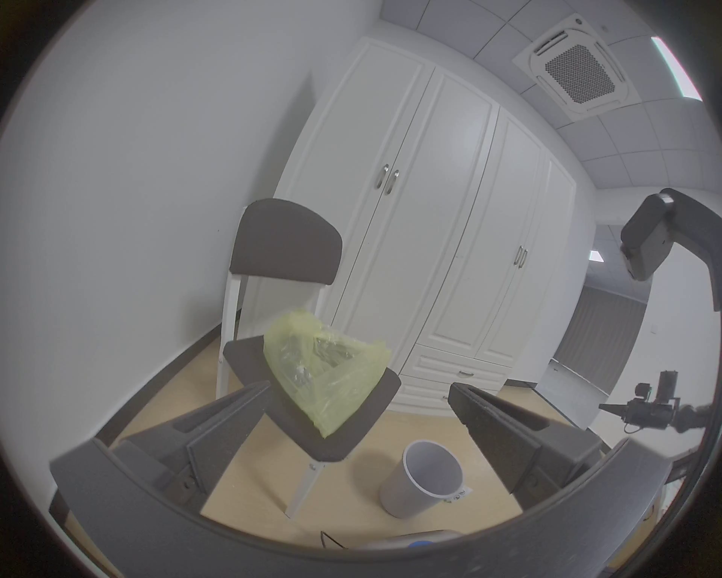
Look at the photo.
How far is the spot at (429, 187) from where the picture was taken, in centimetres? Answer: 73.0 centimetres.
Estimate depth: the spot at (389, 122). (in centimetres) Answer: 64.8 centimetres.
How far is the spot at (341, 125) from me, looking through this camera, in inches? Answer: 25.1 inches.
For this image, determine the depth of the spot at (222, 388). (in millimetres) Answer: 454 millimetres.
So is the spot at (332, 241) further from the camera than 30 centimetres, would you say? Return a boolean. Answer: True
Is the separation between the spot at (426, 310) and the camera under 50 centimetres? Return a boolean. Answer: False
